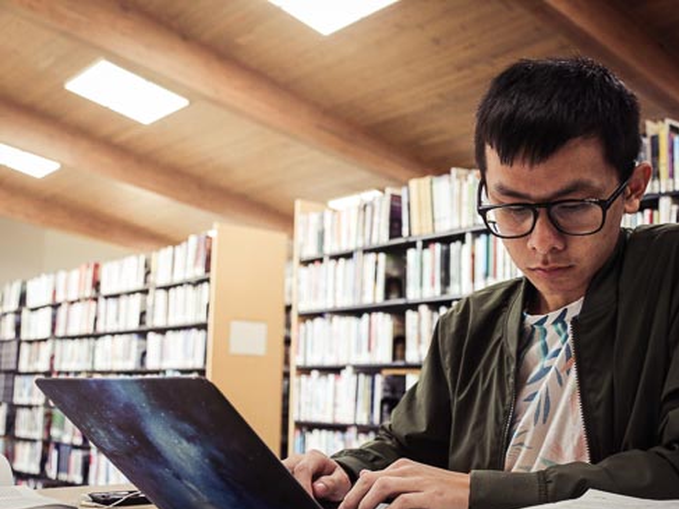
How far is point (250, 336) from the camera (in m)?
5.414
